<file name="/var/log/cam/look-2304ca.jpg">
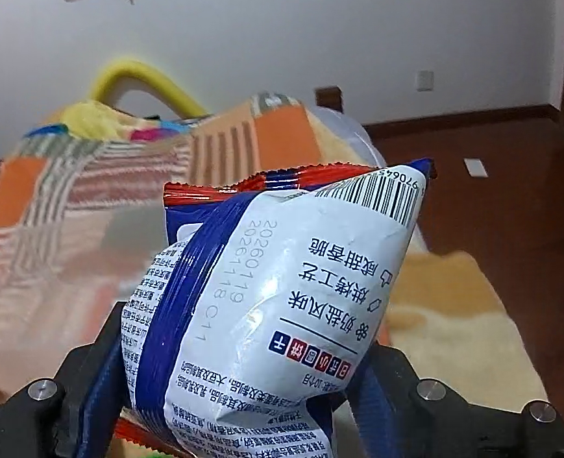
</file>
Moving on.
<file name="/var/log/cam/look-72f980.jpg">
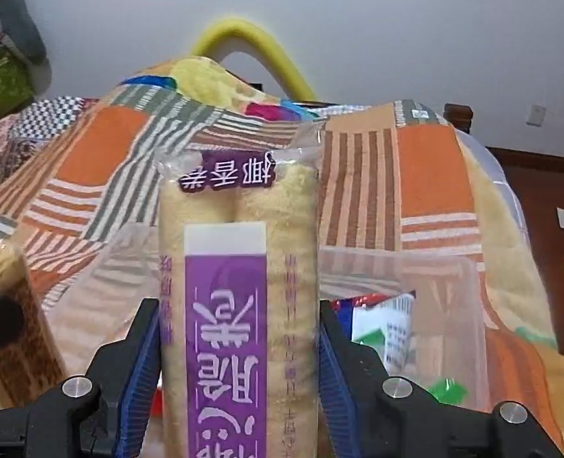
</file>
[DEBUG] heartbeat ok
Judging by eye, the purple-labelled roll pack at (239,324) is 0.099 m from the camera.
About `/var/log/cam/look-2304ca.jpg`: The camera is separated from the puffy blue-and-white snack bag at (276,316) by 0.079 m.
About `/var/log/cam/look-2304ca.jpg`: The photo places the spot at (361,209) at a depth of 0.090 m.
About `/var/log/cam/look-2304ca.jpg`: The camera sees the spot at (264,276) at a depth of 0.083 m.
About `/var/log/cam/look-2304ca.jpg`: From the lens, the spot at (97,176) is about 0.641 m away.
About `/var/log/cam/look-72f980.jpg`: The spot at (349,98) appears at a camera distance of 1.530 m.
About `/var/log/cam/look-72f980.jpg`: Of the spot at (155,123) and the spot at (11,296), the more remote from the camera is the spot at (155,123).
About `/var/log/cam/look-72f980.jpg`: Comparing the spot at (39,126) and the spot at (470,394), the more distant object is the spot at (39,126).
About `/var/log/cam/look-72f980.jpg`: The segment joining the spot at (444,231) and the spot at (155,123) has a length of 0.498 m.
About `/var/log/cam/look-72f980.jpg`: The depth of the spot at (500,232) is 0.451 m.
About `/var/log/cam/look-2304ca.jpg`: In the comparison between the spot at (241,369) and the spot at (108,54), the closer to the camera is the spot at (241,369).
